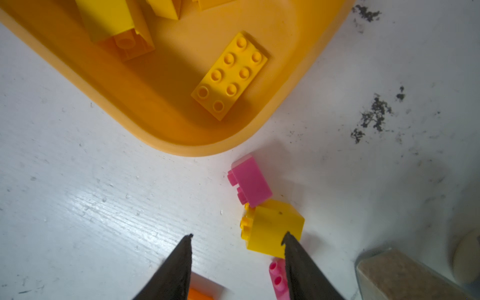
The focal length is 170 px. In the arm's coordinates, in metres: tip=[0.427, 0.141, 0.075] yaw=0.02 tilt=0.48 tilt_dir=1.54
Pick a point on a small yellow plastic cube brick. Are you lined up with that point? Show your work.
Small yellow plastic cube brick: pixel (267, 221)
Going straight down, the gripper lands at: (236, 205)
Error right in the picture ~ 0.024 m
Error up in the picture ~ -0.001 m
Picture right, in the arm's axes = (cos(yaw), sin(yaw)) = (cos(0.02), sin(0.02)) = (1.000, 0.020)
Picture up, in the arm's axes = (-sin(yaw), cos(yaw)) = (-0.020, 1.000)
Move = error right * picture right + error up * picture up = 0.024 * (1.000, 0.020) + (-0.001) * (-0.020, 1.000) = (0.024, -0.001) m
New position = tip + move = (0.427, 0.141) + (0.024, -0.001) = (0.451, 0.140) m
Length of the move = sqrt(0.024**2 + (-0.001)**2) = 0.024 m
Lined up (within 0.02 m)? 0.024 >= 0.02, so no
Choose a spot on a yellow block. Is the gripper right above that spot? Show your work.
Yellow block: pixel (114, 21)
Going straight down, the gripper lands at: (236, 205)
Error right in the picture ~ -0.082 m
Error up in the picture ~ 0.132 m
Picture right, in the arm's axes = (cos(yaw), sin(yaw)) = (cos(0.02), sin(0.02)) = (1.000, 0.020)
Picture up, in the arm's axes = (-sin(yaw), cos(yaw)) = (-0.020, 1.000)
Move = error right * picture right + error up * picture up = -0.082 * (1.000, 0.020) + 0.132 * (-0.020, 1.000) = (-0.085, 0.130) m
New position = tip + move = (0.427, 0.141) + (-0.085, 0.130) = (0.342, 0.271) m
Length of the move = sqrt((-0.085)**2 + 0.130**2) = 0.155 m
Lined up (within 0.02 m)? 0.155 >= 0.02, so no
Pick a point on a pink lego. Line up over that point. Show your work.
Pink lego: pixel (245, 175)
Going straight down, the gripper lands at: (236, 205)
Error right in the picture ~ 0.008 m
Error up in the picture ~ 0.031 m
Picture right, in the arm's axes = (cos(yaw), sin(yaw)) = (cos(0.02), sin(0.02)) = (1.000, 0.020)
Picture up, in the arm's axes = (-sin(yaw), cos(yaw)) = (-0.020, 1.000)
Move = error right * picture right + error up * picture up = 0.008 * (1.000, 0.020) + 0.031 * (-0.020, 1.000) = (0.007, 0.031) m
New position = tip + move = (0.427, 0.141) + (0.007, 0.031) = (0.434, 0.172) m
Length of the move = sqrt(0.007**2 + 0.031**2) = 0.032 m
Lined up before moving (within 0.02 m)? 0.032 >= 0.02, so no
